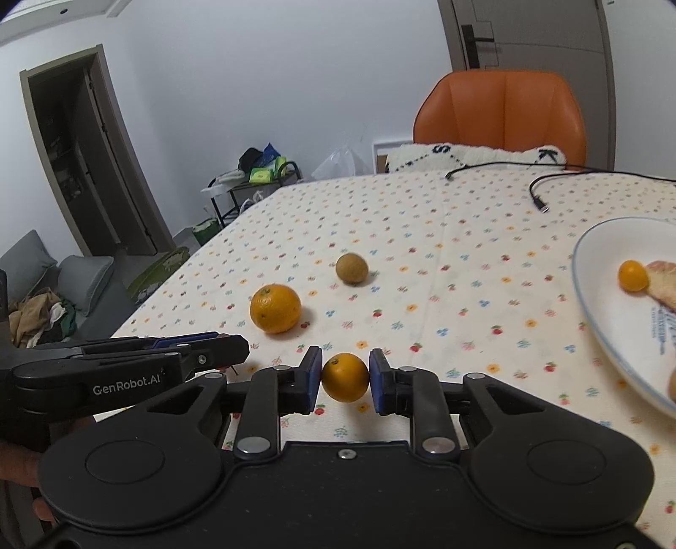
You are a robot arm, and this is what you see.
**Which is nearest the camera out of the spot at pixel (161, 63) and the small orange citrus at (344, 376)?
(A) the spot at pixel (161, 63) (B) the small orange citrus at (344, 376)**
(B)

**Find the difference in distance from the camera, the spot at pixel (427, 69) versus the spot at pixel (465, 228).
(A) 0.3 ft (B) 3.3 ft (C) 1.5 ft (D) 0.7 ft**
(B)

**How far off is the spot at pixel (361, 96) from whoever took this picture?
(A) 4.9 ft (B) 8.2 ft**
(A)

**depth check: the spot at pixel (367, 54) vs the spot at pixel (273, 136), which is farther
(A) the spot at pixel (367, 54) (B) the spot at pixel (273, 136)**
(B)

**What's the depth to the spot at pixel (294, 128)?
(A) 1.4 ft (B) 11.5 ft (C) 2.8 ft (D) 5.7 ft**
(D)

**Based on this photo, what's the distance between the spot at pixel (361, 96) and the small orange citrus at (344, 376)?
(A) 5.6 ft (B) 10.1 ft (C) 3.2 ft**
(A)

